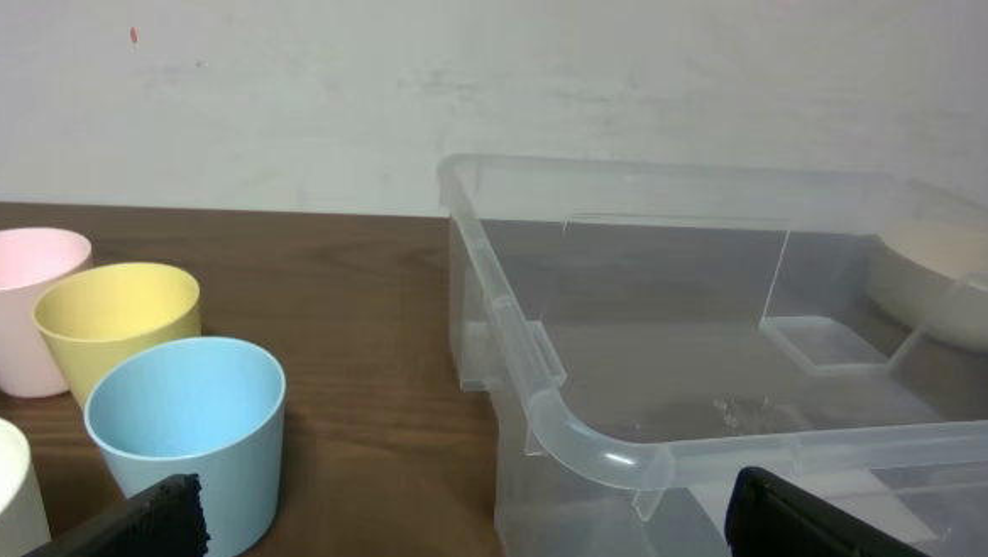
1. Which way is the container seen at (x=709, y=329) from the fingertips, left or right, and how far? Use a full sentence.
Relative to the jaws, the side-to-side position of the container seen at (x=709, y=329) is 21.4cm right.
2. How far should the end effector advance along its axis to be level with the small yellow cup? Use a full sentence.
Only counting the approach direction, the small yellow cup is forward of the fingertip plane by 21.0cm.
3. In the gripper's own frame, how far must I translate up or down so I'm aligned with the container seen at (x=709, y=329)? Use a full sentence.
For the arm to point straight at the container seen at (x=709, y=329), its up/down shift in the end effector's frame is 14.8cm down.
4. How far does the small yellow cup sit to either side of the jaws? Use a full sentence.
The TCP must translate sideways to align with the small yellow cup, by 19.1cm left.
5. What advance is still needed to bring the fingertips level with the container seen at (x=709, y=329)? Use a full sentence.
Counting only the direction the gripper points, the container seen at (x=709, y=329) is ahead of the jaw tips by 33.6cm.
